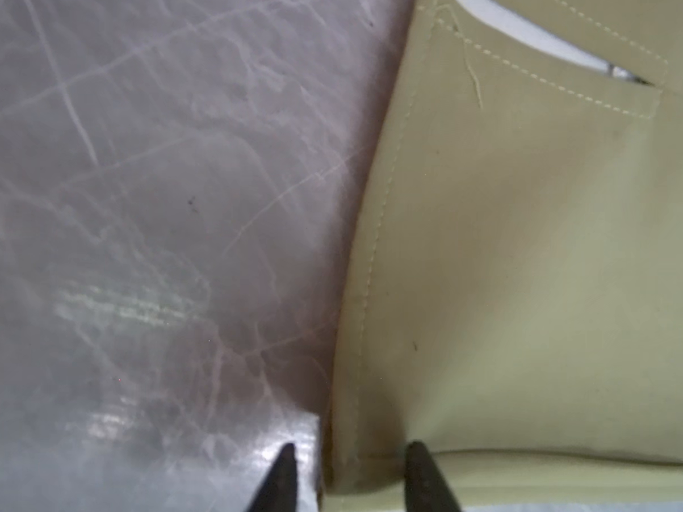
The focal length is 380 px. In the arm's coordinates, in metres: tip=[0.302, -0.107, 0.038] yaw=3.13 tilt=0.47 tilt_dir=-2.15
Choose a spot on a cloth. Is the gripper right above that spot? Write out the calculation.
Cloth: at (626, 313)
Going straight down, the gripper lands at: (337, 420)
Offset right in the picture ≈ 0.095 m
Offset up in the picture ≈ 0.028 m
Picture right, in the arm's axes = (cos(yaw), sin(yaw)) = (cos(3.13), sin(3.13)) = (-1.000, 0.012)
Picture up, in the arm's axes = (-sin(yaw), cos(yaw)) = (-0.012, -1.000)
Move = offset right × picture right + offset up × picture up = 0.095 × (-1.000, 0.012) + 0.028 × (-0.012, -1.000) = (-0.095, -0.027) m
Goal = tip + move = (0.302, -0.107) + (-0.095, -0.027) = (0.207, -0.134) m
Length of the move = √((-0.095)² + (-0.027)²) = 0.099 m
Lined up (within 0.02 m)? 0.099 ≥ 0.02, so no
